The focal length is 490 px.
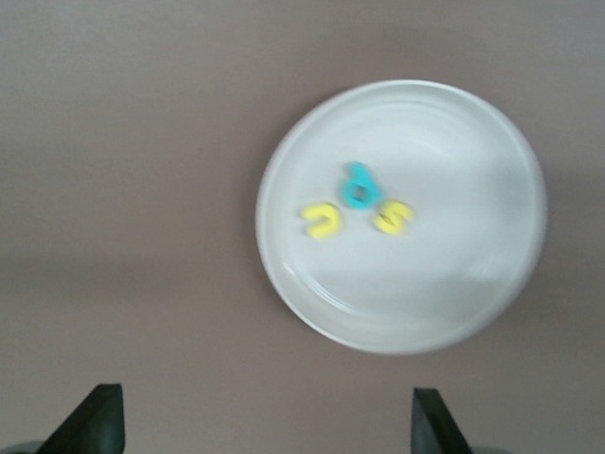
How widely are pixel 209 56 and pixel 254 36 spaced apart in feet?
0.11

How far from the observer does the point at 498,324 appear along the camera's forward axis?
394mm

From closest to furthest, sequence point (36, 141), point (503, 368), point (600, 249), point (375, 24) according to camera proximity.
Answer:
point (375, 24), point (36, 141), point (600, 249), point (503, 368)

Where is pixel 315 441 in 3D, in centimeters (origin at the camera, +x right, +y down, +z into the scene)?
(1.1, 18.5, 42.5)

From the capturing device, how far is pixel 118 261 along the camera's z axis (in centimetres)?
37.9

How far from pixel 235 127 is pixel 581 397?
36.0 centimetres

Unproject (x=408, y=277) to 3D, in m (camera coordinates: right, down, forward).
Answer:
(0.081, 0.039, 0.374)

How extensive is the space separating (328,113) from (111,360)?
26.5 cm

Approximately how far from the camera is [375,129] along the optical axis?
1.124 feet

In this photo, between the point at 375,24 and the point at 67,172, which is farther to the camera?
the point at 67,172

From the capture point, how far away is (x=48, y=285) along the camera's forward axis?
0.38 m

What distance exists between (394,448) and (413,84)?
30.4 cm

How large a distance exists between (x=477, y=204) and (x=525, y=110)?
7.4 cm

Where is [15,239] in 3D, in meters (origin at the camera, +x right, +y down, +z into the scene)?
(-0.218, 0.010, 0.373)

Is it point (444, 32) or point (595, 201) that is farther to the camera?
point (595, 201)

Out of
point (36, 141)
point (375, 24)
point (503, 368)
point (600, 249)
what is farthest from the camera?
point (503, 368)

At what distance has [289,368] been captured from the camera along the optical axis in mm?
405

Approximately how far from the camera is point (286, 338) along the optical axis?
0.40 m

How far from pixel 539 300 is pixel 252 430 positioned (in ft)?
0.85

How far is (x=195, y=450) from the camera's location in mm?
428

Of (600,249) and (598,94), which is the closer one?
(598,94)

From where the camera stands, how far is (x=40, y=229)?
37.1 cm

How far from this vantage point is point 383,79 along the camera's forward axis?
34.1 centimetres
